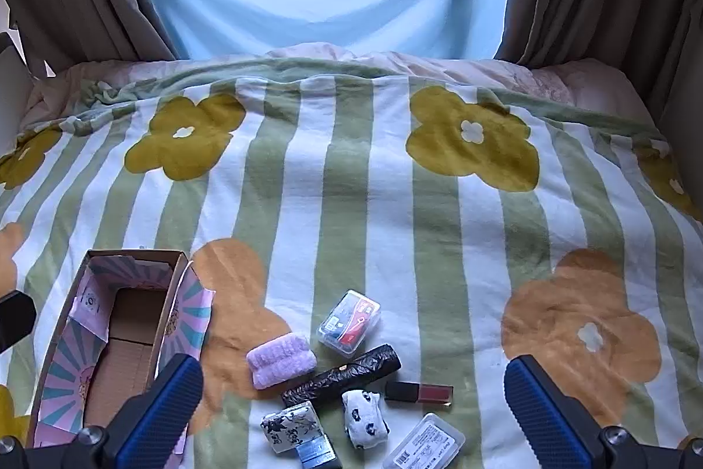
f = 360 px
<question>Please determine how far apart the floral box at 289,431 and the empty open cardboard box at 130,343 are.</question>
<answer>10.5 in</answer>
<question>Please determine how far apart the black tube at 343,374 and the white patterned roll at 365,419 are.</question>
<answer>2.5 in</answer>
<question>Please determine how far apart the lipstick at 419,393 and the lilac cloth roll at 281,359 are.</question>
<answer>6.6 in</answer>
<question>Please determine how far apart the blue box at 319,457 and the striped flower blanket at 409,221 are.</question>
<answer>13.8 in</answer>
